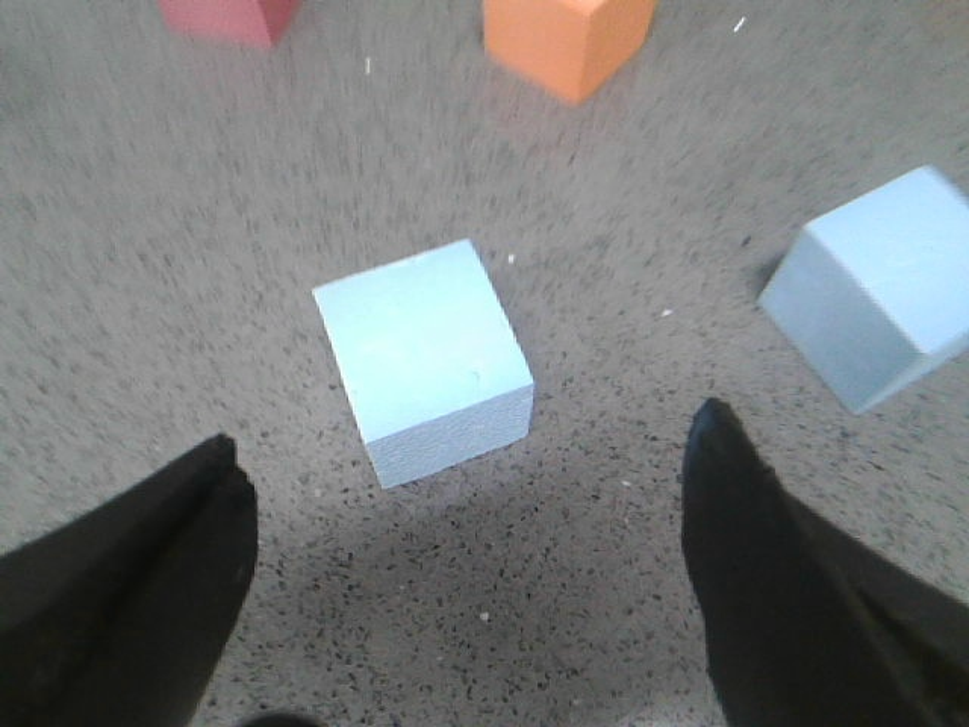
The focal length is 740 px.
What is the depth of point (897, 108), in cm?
37.0
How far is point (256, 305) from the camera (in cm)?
32.2
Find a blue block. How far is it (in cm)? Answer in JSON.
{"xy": [439, 385], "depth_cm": 24.1}
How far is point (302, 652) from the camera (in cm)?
26.0
